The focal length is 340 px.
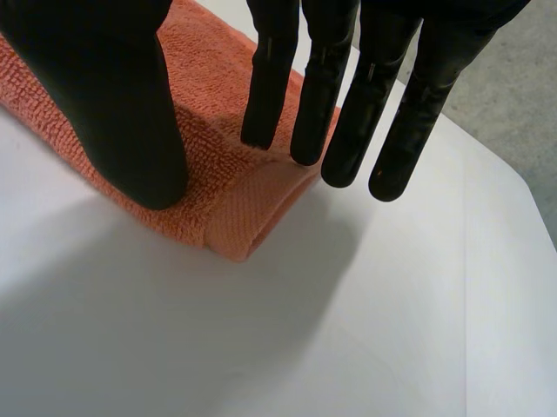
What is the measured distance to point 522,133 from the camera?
53.6cm

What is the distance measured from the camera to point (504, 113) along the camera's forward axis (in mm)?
535

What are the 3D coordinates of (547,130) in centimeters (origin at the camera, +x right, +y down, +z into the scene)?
(41.8, -11.5, 52.1)

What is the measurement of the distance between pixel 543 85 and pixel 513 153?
10.6 centimetres

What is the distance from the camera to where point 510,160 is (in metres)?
0.56

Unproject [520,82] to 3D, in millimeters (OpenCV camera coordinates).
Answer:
(369, -186, 510)

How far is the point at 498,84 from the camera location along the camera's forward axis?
52.4 cm

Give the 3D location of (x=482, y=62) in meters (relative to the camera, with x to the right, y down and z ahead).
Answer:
(0.317, -0.220, 0.520)

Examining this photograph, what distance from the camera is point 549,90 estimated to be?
19.70 inches

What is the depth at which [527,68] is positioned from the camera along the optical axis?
1.640 ft

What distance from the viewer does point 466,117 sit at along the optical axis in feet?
1.84

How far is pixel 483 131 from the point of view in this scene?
55.9 centimetres

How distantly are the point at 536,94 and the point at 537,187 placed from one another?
151 millimetres

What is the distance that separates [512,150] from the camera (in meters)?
0.55

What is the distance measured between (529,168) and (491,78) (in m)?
0.16
